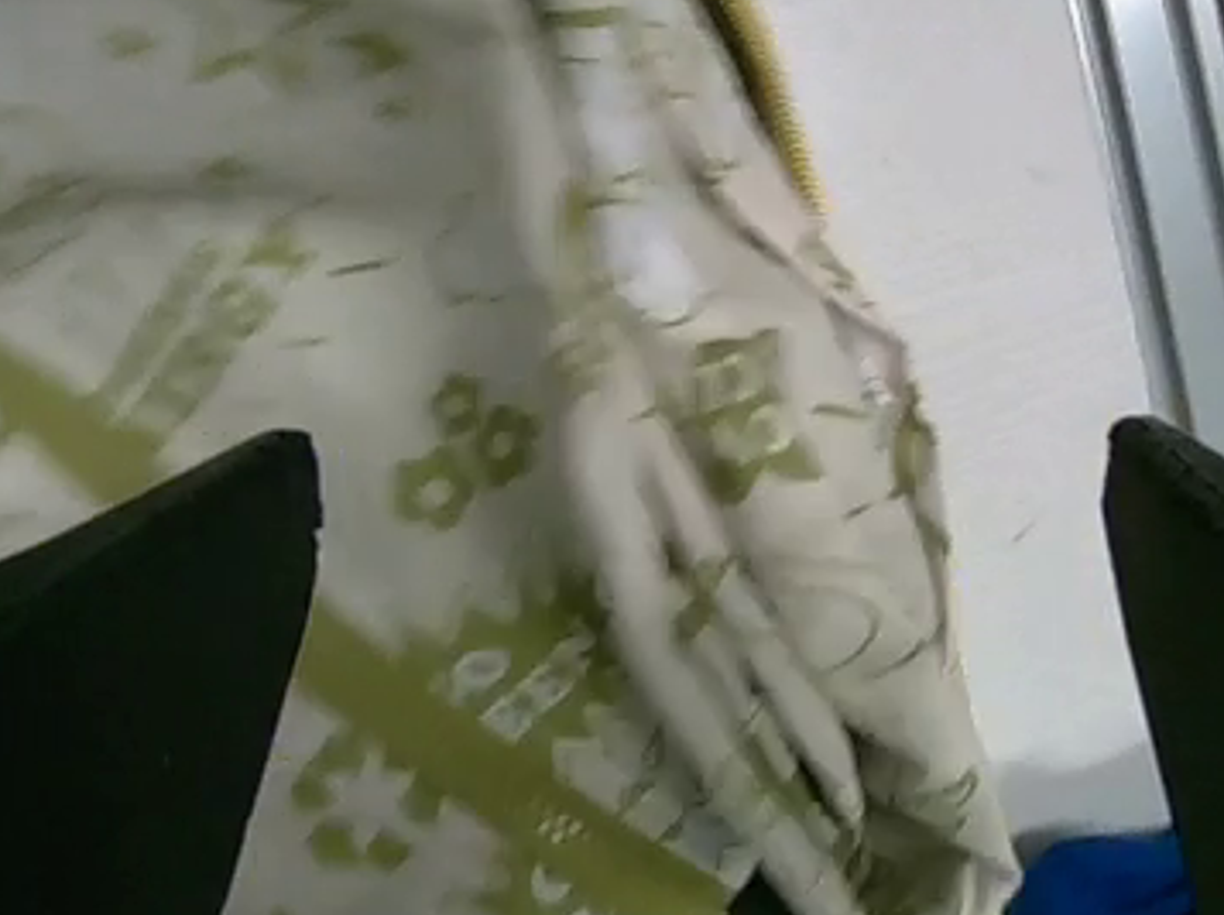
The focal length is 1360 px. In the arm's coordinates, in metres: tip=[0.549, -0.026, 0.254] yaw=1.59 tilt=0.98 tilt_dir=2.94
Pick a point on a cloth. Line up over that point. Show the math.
Cloth: at (272, 303)
Where the gripper would land: (542, 418)
Gap right in the image: about -0.053 m
Gap up in the image: about 0.023 m
Image right, in the arm's axes = (cos(yaw), sin(yaw)) = (cos(1.59), sin(1.59)) = (-0.019, 1.000)
Image up, in the arm's axes = (-sin(yaw), cos(yaw)) = (-1.000, -0.019)
Move = gap right * image right + gap up * image up = -0.053 * (-0.019, 1.000) + 0.023 * (-1.000, -0.019) = (-0.022, -0.053) m
New position = tip + move = (0.549, -0.026) + (-0.022, -0.053) = (0.527, -0.079) m
Distance to move = sqrt((-0.022)^2 + (-0.053)^2) = 0.057 m
Lined up to begin with (within 0.02 m)? 0.057 >= 0.02, so no
